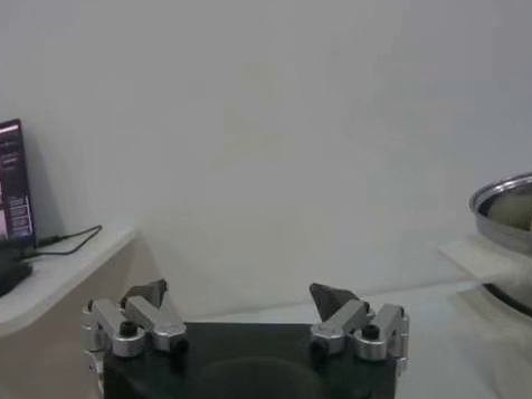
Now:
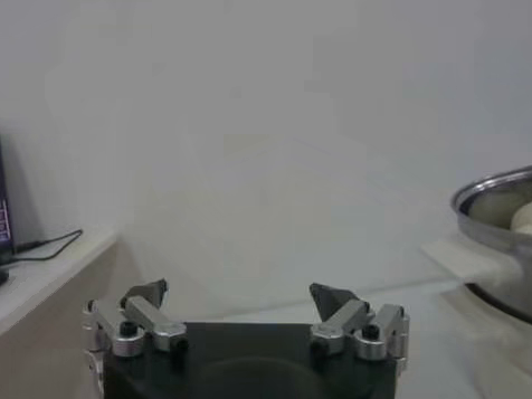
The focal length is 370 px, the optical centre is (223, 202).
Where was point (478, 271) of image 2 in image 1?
[497, 271]
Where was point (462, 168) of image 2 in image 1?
[480, 168]
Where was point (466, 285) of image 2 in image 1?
[484, 286]
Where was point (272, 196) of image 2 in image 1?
[288, 194]
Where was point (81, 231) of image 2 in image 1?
[100, 227]
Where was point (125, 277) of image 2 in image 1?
[143, 272]
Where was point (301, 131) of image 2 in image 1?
[317, 130]
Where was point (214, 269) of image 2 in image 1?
[229, 266]
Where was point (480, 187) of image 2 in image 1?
[499, 188]
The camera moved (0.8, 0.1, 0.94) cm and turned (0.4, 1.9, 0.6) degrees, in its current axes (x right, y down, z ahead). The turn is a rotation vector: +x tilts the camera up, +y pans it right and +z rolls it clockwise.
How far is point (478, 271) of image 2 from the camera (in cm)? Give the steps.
In image 1: (497, 271)
Lens distortion: small
With the camera's turn undone = (497, 271) rotated by (-0.4, -1.9, -0.6) degrees = (479, 269)
Shift in y = 269 - 271 = -2 px, too small to triangulate
Depth by eye: about 28.3 cm
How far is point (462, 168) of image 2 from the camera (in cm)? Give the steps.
In image 1: (480, 168)
Lens distortion: small
With the camera's turn undone = (480, 168) rotated by (-0.4, -1.9, -0.6) degrees = (462, 169)
Shift in y = 169 - 168 = 1 px, too small to triangulate
Depth by eye: about 63.6 cm
